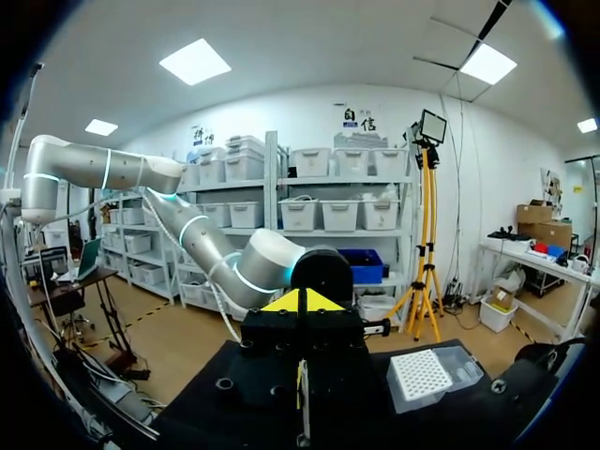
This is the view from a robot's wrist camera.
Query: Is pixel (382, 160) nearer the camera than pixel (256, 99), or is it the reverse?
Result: Pixel (382, 160)
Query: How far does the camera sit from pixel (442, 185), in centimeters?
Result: Around 180 cm
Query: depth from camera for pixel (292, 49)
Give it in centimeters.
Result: Around 135 cm
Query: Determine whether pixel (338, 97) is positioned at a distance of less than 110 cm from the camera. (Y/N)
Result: N
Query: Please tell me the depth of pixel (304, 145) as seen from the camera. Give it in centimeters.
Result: Around 206 cm
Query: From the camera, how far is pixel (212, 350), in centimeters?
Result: Around 122 cm
